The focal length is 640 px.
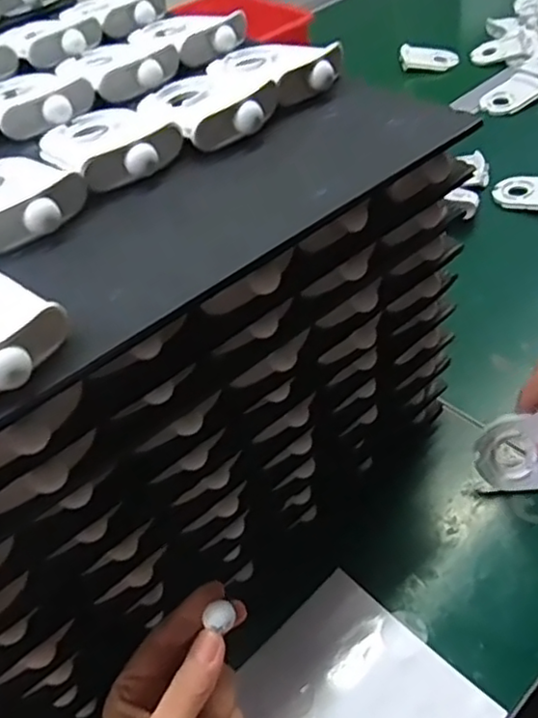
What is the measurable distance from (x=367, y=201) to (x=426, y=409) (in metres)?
0.235

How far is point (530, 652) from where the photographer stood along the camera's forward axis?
0.366 m

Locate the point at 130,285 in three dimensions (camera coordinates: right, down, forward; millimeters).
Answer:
(-56, -30, 275)

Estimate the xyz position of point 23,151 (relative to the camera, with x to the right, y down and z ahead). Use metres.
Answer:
(-0.130, -0.110, 0.365)

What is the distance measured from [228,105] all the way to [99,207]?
3.37 inches

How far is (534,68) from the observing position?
87.6cm

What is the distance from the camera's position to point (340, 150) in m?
0.336

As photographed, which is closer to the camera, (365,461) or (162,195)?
(162,195)

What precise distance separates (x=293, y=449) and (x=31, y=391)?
0.612 ft

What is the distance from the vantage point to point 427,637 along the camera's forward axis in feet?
1.257

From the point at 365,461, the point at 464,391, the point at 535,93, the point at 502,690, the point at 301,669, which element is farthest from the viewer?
the point at 535,93

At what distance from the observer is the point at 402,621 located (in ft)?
1.287

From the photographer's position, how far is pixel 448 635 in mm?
381

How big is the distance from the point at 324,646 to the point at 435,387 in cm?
20.8

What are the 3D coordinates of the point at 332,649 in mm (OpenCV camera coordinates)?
(42, 192, 405)

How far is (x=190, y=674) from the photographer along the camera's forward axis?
0.997 ft

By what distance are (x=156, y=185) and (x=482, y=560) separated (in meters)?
0.311

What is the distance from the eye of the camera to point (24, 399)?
9.44 inches

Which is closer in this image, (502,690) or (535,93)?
(502,690)

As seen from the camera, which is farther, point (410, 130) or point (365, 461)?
point (365, 461)

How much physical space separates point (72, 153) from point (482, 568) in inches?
13.88

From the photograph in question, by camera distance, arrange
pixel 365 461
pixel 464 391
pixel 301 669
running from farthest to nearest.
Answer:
1. pixel 464 391
2. pixel 365 461
3. pixel 301 669

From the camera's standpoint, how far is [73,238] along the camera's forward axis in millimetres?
306
